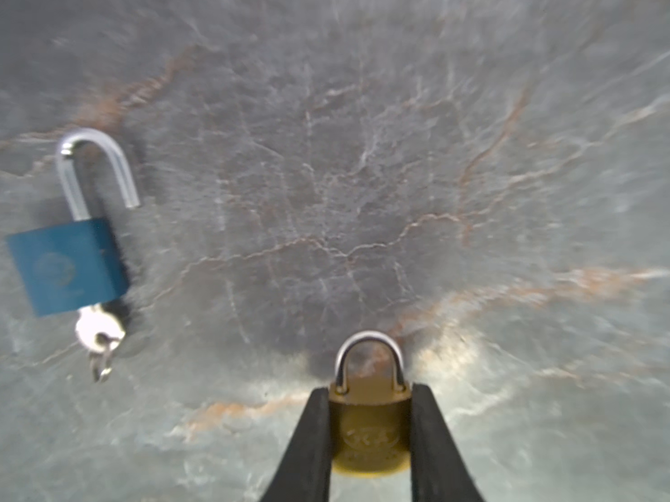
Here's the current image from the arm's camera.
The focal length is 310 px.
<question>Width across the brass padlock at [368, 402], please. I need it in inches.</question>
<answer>It's about 0.9 inches across.</answer>
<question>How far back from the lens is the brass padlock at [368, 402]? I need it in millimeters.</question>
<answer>Roughly 83 millimeters.</answer>
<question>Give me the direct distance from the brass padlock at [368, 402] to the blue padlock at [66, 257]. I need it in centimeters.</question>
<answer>Best guess: 9.7 centimeters.</answer>
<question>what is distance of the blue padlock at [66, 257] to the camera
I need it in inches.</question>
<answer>I'd say 3.6 inches.</answer>
